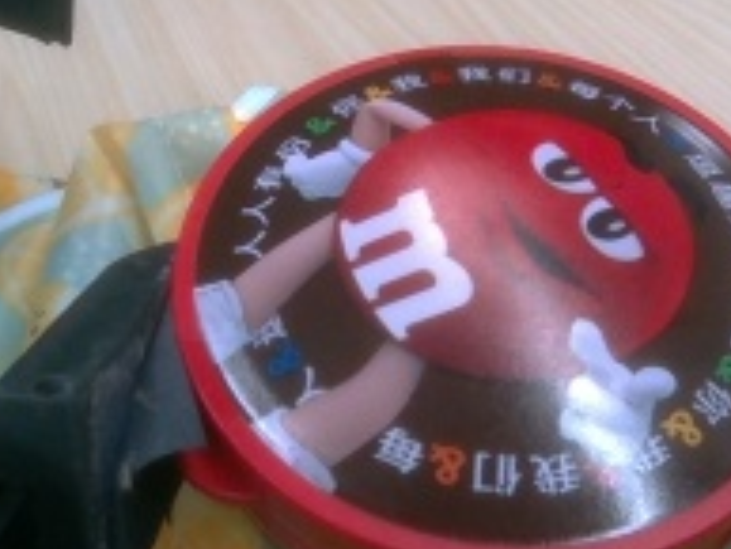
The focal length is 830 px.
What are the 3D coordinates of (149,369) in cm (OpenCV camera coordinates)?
(-1.7, 0.8, 6.7)

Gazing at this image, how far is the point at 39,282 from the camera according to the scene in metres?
0.150

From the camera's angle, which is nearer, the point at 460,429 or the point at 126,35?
the point at 460,429

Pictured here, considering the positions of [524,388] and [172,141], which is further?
[172,141]

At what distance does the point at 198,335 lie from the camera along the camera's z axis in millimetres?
67

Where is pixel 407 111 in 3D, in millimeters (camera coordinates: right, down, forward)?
(4, -16, 80)

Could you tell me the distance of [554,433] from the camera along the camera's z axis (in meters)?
0.061

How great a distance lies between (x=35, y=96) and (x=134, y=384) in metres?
0.279

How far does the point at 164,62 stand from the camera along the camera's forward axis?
0.326 meters

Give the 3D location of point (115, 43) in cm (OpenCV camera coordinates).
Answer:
(-10.1, -9.4, 33.4)

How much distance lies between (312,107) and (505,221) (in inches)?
0.92

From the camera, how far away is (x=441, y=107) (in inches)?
3.17

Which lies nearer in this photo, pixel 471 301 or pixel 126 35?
pixel 471 301

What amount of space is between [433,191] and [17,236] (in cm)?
12.5

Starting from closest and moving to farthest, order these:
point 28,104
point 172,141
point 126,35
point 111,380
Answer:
point 111,380
point 172,141
point 28,104
point 126,35

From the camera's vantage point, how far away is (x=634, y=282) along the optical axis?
6.8 centimetres

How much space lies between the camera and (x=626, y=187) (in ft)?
0.243

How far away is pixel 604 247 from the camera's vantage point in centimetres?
7.0

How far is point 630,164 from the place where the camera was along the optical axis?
0.076 meters

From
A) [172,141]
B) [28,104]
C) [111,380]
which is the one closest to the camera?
[111,380]
